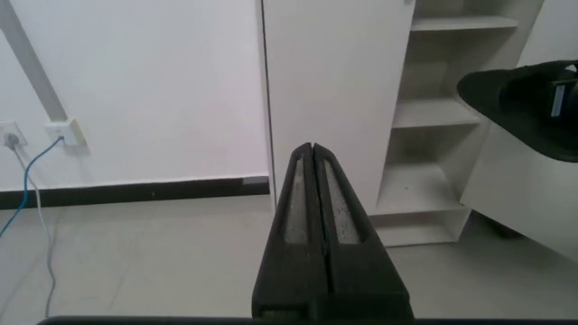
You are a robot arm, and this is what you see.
Q1. distance from camera to the spot at pixel column 355, row 119? I need it in inches.
A1. 19.7

Q2. Depth to the cabinet at column 334, row 90, please. I need it in inches.
A2. 18.3

Q3. From where the camera sits, does the spot at pixel column 520, row 254 lie nearer than the spot at pixel column 388, row 26? (Y/N)
A3. N

Q4. How far would I have to move to get from the cabinet at column 334, row 90 to the spot at pixel column 39, row 79 in a straight line? I need it in inches.
A4. 25.3

Q5. How much distance lies between the spot at pixel column 355, row 119 and the spot at pixel column 393, row 180, point to point? I need it in inches.
A5. 11.4

